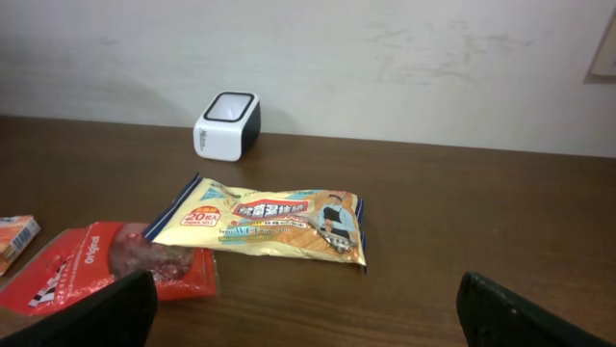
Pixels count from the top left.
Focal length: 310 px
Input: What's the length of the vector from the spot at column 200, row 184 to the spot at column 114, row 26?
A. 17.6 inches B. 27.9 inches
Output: A
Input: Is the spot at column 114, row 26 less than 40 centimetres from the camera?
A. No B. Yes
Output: A
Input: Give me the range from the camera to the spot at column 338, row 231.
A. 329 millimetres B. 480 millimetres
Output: A
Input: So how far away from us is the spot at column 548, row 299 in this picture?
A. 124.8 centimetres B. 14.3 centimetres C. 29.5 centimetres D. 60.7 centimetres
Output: C
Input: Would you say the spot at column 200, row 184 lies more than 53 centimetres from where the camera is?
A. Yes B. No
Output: B
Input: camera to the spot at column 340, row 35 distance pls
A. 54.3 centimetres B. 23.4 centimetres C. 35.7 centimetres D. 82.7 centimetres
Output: A
